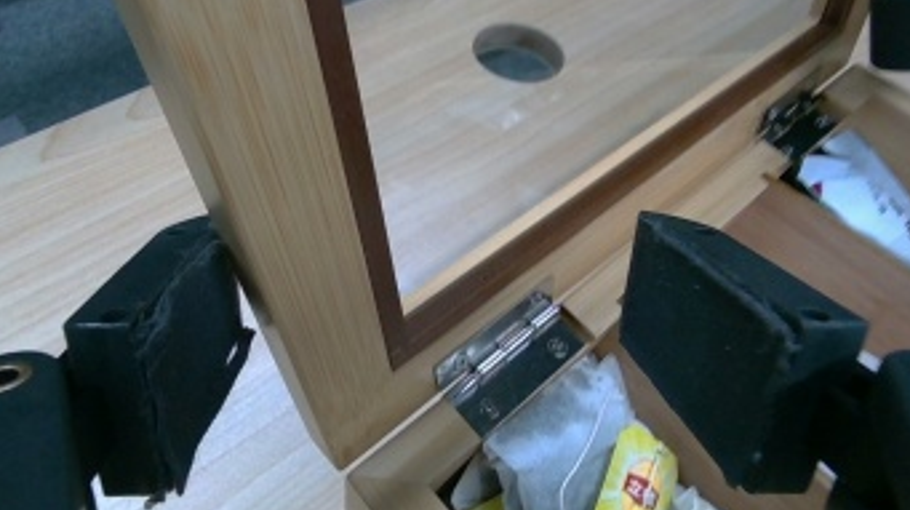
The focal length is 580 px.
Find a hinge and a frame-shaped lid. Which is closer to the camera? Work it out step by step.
Hinge: pixel (503, 364), depth ≈ 13.4 cm
Frame-shaped lid: pixel (228, 6), depth ≈ 5.9 cm
Depths: 5.9 < 13.4
Closer to the camera: frame-shaped lid
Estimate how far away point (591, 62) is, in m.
0.314
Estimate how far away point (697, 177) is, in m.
0.166
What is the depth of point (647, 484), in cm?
14.1
